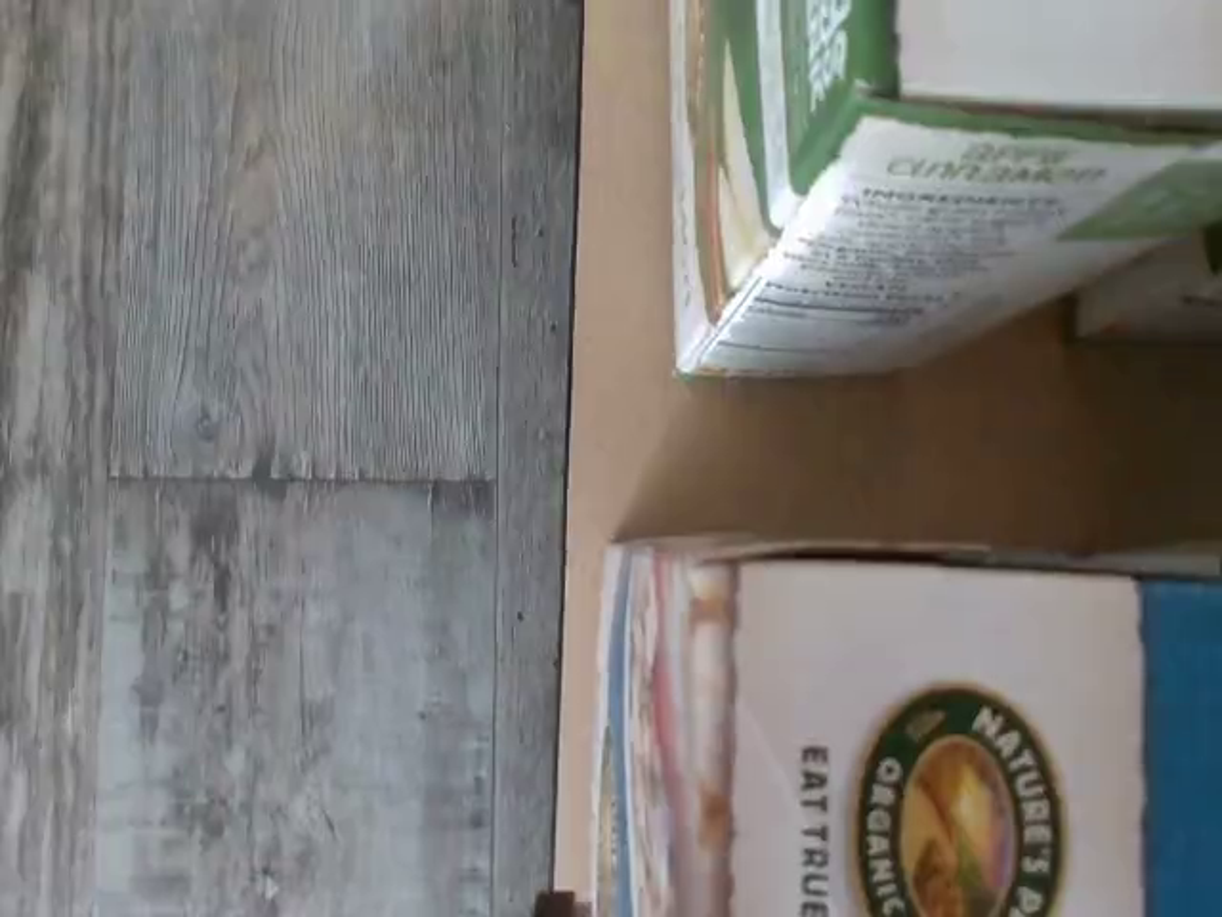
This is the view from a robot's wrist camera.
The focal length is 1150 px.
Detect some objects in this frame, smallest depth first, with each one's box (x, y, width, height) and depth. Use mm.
1. white cereal box: [594, 548, 628, 369]; 112 mm
2. green and white box: [672, 0, 550, 374]; 144 mm
3. green and white box: [1077, 225, 145, 119]; 266 mm

